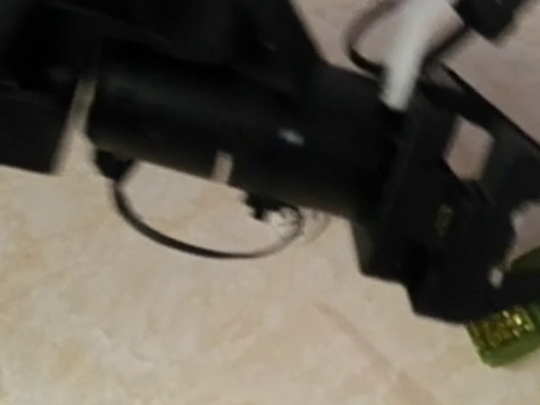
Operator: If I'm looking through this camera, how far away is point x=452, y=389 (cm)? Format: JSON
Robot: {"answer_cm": 36.4}
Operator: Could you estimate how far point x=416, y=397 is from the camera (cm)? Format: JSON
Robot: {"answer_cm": 37.0}
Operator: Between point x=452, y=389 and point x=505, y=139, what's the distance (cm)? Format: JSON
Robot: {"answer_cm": 15.0}
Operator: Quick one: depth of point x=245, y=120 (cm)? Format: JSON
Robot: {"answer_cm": 28.7}
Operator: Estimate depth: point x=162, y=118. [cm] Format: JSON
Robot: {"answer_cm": 28.7}
